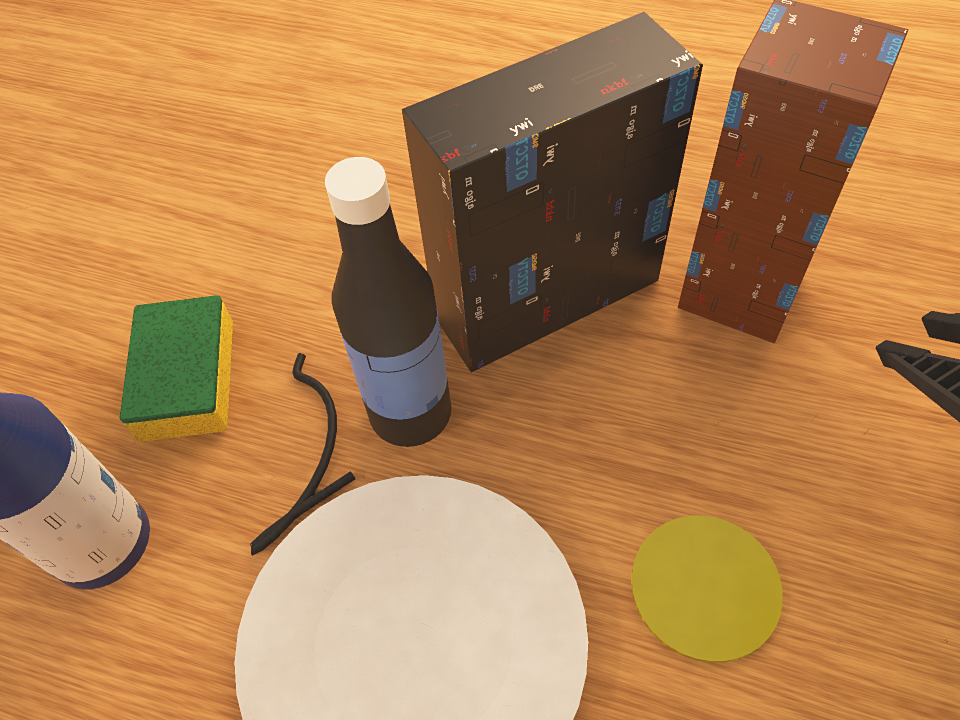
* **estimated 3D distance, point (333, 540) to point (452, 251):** 201 mm.
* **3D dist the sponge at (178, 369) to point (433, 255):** 199 mm.
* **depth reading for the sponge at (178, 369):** 599 mm.
